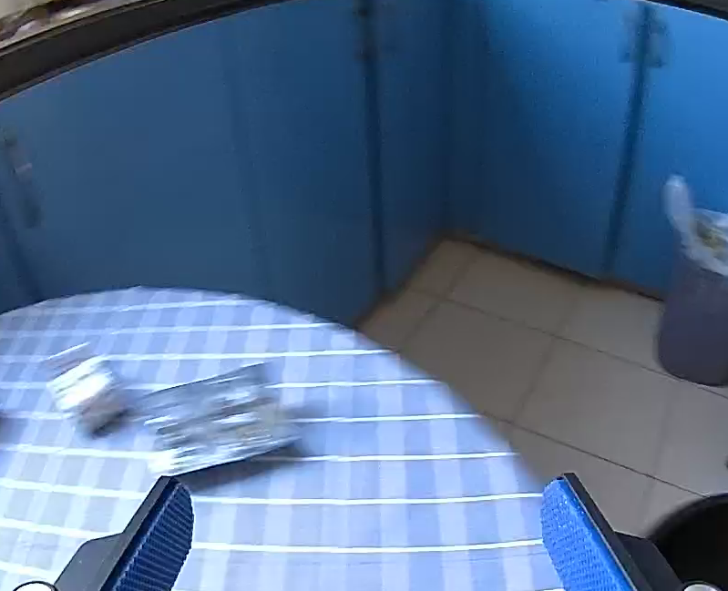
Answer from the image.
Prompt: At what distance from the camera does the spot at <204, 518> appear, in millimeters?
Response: Its depth is about 244 mm.

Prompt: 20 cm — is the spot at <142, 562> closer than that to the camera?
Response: yes

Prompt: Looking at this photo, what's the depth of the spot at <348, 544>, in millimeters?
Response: Estimated at 231 mm.

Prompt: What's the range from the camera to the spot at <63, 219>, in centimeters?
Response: Looks like 56.2 cm.

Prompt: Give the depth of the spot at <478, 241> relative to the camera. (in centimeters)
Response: It's about 155.5 cm away.

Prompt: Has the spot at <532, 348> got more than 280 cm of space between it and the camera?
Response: no

